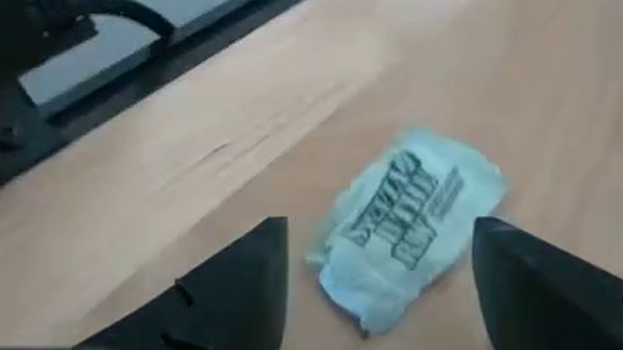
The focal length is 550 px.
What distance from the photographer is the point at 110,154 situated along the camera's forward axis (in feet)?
0.47

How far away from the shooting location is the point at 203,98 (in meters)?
0.16

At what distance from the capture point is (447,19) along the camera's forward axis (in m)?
0.19

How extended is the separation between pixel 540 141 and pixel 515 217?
2.9 centimetres

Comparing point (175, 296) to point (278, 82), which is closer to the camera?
point (175, 296)

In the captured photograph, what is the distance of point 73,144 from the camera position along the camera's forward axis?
0.15m

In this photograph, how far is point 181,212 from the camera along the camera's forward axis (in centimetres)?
13.4

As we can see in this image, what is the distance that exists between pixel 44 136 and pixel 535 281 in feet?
0.41

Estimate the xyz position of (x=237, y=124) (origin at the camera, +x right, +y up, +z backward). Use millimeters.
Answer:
(-20, 14, -153)

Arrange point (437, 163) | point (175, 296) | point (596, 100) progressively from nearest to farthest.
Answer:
point (175, 296)
point (437, 163)
point (596, 100)

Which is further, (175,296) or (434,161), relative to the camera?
(434,161)

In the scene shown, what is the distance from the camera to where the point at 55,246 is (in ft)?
0.42

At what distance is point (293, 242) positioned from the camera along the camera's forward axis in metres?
0.13

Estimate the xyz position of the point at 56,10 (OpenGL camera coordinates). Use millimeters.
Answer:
(-63, 41, -135)

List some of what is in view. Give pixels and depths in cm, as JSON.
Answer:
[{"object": "crumpled green-and-white paper sachet", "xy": [403, 227], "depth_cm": 12.7}]

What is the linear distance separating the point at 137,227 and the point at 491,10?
0.14 meters

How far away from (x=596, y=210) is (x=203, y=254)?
0.321 ft

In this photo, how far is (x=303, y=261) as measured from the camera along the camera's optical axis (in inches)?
4.97
